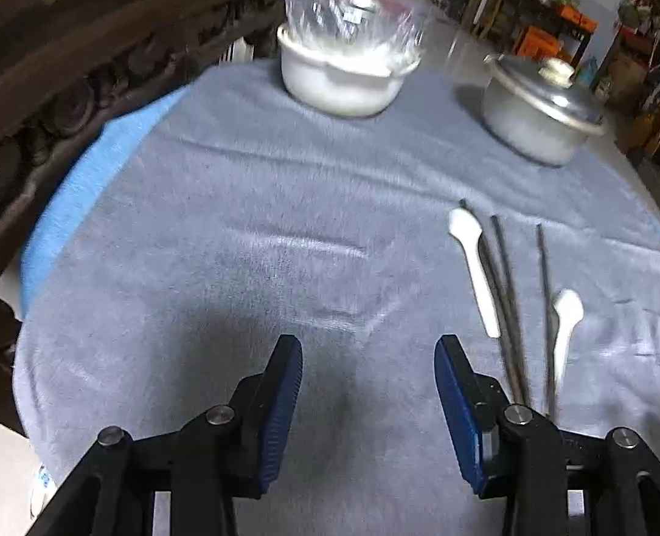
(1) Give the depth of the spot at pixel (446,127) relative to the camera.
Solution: Close to 18.6 inches.
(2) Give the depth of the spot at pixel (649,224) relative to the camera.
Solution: Close to 18.3 inches.
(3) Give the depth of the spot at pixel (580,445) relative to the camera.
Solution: Close to 2.5 inches.
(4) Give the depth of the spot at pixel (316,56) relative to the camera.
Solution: Close to 14.3 inches.
